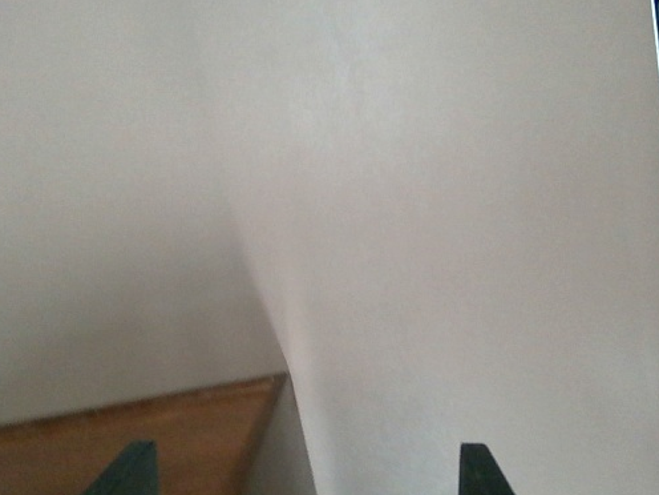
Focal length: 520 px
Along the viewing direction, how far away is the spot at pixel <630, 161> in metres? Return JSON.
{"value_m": 0.433}

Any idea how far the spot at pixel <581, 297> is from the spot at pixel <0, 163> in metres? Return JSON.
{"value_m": 0.519}

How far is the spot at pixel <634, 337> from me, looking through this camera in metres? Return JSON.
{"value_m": 0.440}

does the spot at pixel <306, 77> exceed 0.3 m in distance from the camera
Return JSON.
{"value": true}

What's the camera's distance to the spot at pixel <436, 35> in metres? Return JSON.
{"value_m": 0.435}

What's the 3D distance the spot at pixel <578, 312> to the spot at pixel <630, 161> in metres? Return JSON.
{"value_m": 0.135}

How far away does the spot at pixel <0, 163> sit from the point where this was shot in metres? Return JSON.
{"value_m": 0.455}

